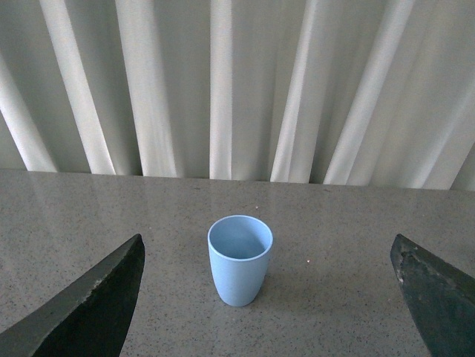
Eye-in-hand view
the blue cup at x=240, y=239_width ... 6.7 cm
physical length of the blue cup at x=240, y=239 ... 11.6 cm
camera-to-blue cup at x=240, y=239 distance ... 40.1 cm
